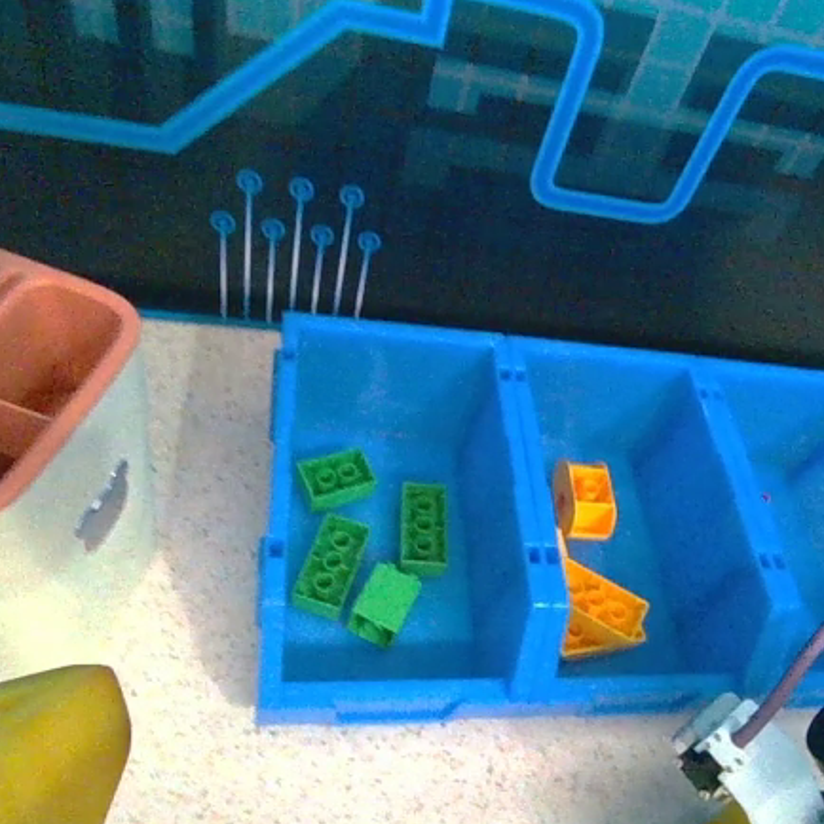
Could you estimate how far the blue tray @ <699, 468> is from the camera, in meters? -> 0.528m.
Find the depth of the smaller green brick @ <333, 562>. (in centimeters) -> 48.9cm.
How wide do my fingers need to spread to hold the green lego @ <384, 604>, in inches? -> 1.3in.
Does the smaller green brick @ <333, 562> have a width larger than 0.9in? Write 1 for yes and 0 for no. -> 1
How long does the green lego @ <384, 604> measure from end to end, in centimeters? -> 4.8cm.
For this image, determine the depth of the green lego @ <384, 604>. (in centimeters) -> 46.3cm.
